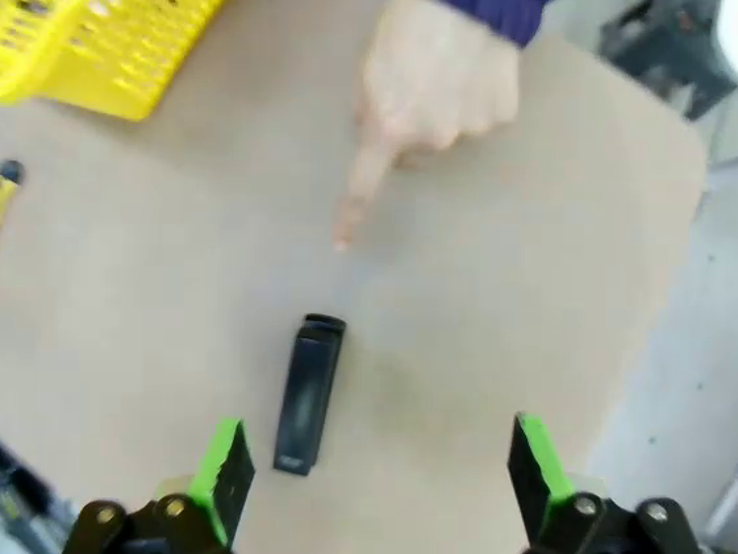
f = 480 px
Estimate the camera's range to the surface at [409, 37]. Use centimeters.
22 cm.
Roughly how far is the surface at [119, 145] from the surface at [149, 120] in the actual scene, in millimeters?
35 mm.
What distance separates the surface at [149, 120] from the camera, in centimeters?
36 cm.
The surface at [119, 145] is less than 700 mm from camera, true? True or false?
True.
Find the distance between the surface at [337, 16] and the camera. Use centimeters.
34 cm.
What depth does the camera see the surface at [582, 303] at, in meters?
0.34 m.
